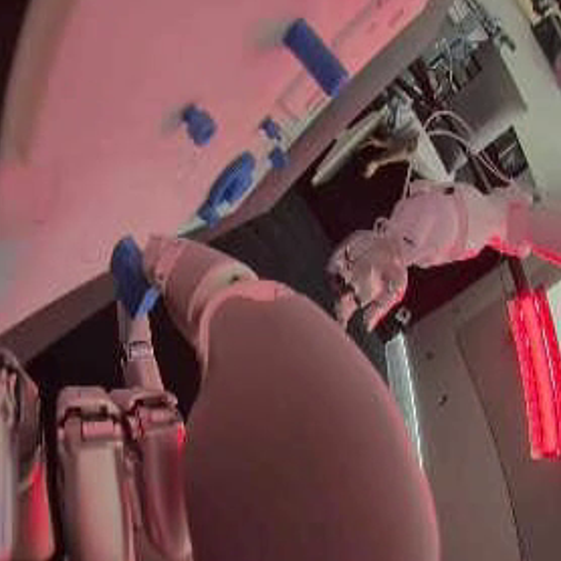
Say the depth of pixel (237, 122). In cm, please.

20.2 centimeters

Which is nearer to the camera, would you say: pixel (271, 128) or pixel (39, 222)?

pixel (39, 222)

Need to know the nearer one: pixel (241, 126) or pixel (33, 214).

pixel (33, 214)

